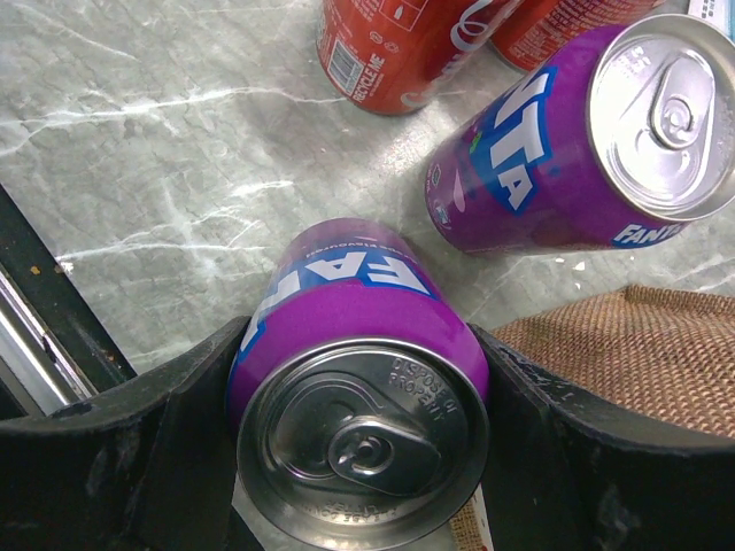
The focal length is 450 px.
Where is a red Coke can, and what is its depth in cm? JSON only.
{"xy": [388, 52], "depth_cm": 15.4}
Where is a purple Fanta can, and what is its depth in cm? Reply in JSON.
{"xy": [605, 152], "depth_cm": 11.3}
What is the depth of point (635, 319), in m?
0.183
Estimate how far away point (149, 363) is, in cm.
19.6
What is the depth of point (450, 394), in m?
0.095
